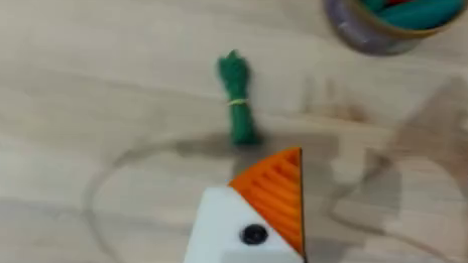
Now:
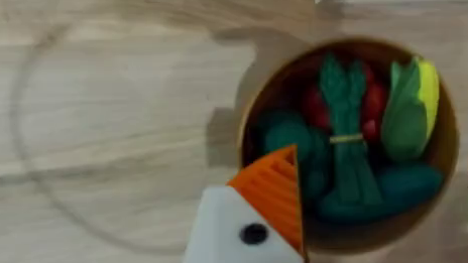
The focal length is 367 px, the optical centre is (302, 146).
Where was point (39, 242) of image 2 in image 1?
[167, 14]
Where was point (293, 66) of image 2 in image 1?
out of view
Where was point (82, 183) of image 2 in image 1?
out of view
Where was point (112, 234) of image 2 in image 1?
[216, 27]
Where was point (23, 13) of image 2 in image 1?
out of view
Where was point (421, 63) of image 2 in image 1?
out of view
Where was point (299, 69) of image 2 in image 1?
out of view
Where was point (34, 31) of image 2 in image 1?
out of view
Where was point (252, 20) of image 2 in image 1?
out of view
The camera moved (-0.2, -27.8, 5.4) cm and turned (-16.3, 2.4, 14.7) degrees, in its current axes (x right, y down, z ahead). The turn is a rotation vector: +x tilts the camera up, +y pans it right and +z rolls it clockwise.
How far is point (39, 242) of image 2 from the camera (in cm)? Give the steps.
Match in image 1: (167, 14)
Lens distortion: small
Without the rotation = (167, 14) rotated by (16.3, -2.4, -14.7) degrees = (79, -73)
Parallax in y = -73 - 242 = -315 px
Pixels from centre = -73 - 146 = -219 px
Depth = (focal length · move down - pixels from centre · move ahead) / parallax = (367 · (-27.8) - (-219) · 5.4) / (-315) = (-10202.6 - (-1182.6)) / (-315) = -9020 / (-315) = 28.6 cm
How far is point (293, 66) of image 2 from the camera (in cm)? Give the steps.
Match in image 1: out of view, so can't triangulate
Estimated depth ≈ 21.1 cm
